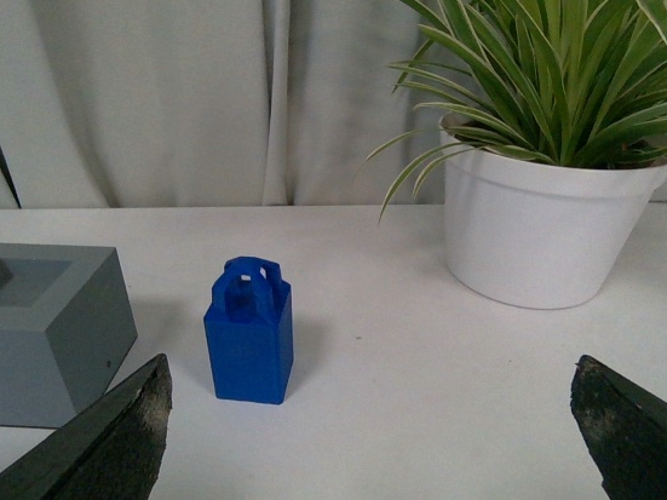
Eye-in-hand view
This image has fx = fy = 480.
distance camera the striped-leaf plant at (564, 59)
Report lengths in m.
0.344 m.
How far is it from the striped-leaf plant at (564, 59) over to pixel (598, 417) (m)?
0.323 m.
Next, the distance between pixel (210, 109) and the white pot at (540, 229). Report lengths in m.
0.361 m.
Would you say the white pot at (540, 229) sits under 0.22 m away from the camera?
No.
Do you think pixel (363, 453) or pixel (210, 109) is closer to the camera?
Pixel (363, 453).
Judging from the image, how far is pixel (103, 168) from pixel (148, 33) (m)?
0.174 m.
